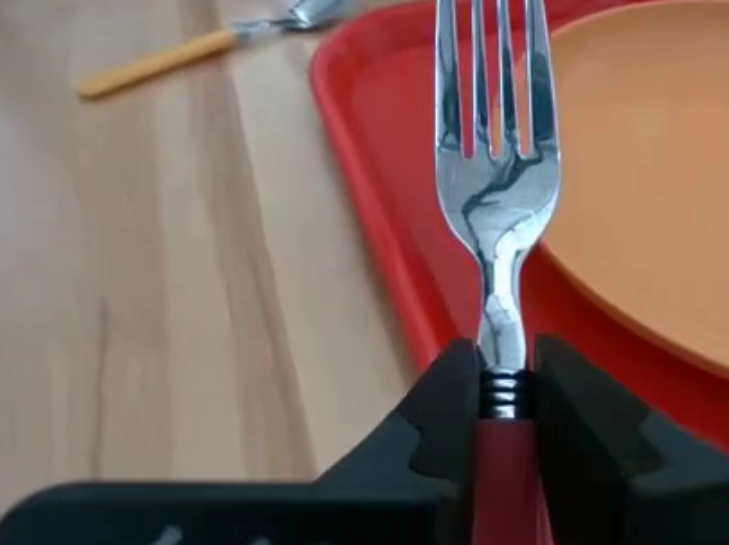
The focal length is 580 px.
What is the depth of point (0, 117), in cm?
32.2
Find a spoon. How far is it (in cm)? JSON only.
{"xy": [317, 9], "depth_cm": 38.1}
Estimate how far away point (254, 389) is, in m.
0.21
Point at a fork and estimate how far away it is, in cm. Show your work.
Position in the image: (497, 180)
Edge pixels: (438, 177), (560, 177)
Apparent size = 560 - 438 = 122 px
Actual size ~ 2.5 cm
Depth = focal length * actual size / apparent size = 580 * 2.5 / 122 = 11.9 cm
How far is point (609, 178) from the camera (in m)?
0.27
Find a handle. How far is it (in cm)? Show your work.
Position in the image: (105, 81)
Edge pixels: (77, 93), (234, 34)
Apparent size = sqrt((234 - 77)**2 + (93 - 34)**2) = 168 px
Actual size ~ 9.7 cm
Depth = focal length * actual size / apparent size = 580 * 9.7 / 168 = 33.5 cm
